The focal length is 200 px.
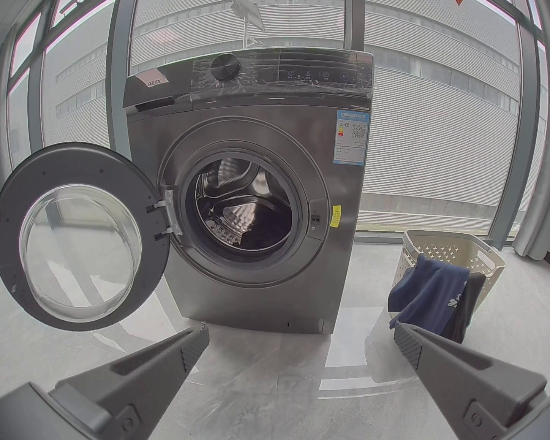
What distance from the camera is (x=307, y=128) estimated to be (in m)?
0.37

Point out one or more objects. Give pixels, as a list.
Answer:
- steel drum (245, 210)

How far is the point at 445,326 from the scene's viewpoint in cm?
44.7

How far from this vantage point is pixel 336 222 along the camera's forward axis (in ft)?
1.47

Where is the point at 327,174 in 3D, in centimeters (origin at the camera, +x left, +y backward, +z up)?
(-11.1, -40.6, 9.9)

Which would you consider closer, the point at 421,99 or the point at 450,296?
the point at 450,296

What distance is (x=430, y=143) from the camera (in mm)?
989

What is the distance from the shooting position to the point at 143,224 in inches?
17.42

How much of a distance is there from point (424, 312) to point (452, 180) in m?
1.16

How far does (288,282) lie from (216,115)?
0.46 m

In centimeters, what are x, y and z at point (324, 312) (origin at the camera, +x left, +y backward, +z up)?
(-15.6, -57.9, -29.9)

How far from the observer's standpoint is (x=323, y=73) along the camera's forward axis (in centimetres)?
31.9

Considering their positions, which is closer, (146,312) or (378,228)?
(146,312)

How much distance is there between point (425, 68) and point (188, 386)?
6.198 ft

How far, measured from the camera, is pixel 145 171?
47.2 centimetres

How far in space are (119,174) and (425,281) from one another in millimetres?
832

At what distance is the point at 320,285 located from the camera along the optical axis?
53.3 centimetres

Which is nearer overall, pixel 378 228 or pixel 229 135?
pixel 229 135
